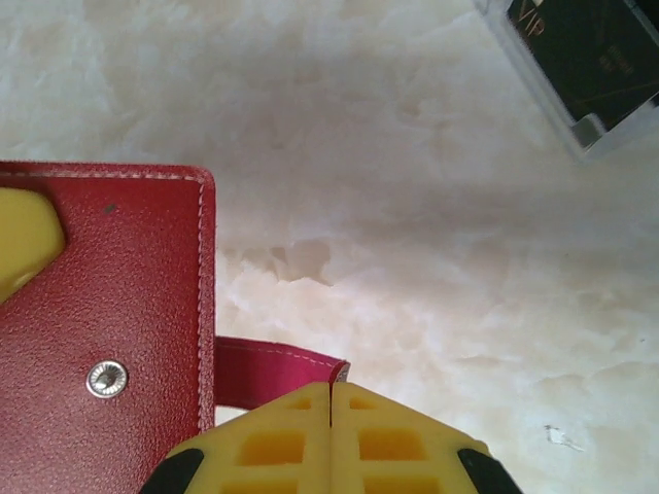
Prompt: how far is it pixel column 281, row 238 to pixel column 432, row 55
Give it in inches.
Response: 5.5

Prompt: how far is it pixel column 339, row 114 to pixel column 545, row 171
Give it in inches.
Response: 4.8

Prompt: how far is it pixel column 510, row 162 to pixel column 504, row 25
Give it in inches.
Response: 3.0

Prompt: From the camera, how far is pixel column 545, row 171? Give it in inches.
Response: 8.1

